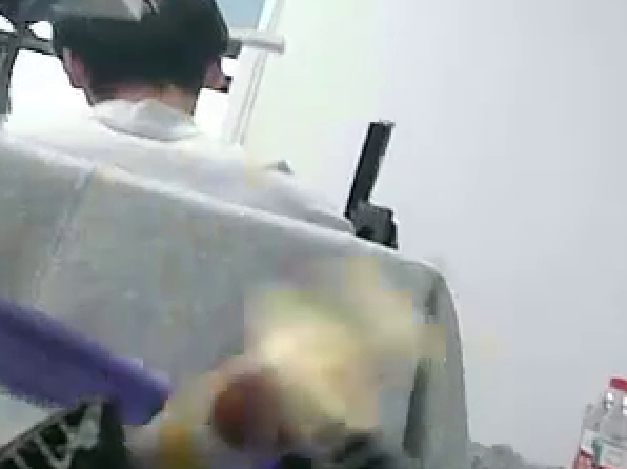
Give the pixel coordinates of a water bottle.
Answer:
(611,434)

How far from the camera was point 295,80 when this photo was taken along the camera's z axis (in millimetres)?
2167

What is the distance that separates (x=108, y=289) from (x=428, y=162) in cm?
159.1

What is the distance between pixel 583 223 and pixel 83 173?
1.610 m

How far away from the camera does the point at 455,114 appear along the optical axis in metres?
2.101

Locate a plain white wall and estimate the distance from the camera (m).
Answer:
(590, 5), 2.081 m

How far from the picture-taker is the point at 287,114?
2164mm

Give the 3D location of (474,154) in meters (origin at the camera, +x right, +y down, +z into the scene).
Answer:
(0.338, -0.169, 2.086)

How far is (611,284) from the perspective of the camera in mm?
2009

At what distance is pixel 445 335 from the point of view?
23.91 inches

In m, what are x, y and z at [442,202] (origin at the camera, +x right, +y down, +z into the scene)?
(0.273, -0.067, 2.088)

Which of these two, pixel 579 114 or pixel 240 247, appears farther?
pixel 579 114

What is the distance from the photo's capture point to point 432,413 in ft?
1.959

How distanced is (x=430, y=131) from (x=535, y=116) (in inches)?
8.43

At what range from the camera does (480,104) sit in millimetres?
2093

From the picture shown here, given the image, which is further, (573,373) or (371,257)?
(573,373)

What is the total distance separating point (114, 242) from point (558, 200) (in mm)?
1607

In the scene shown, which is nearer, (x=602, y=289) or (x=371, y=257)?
(x=371, y=257)

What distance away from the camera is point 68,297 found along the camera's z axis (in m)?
0.564
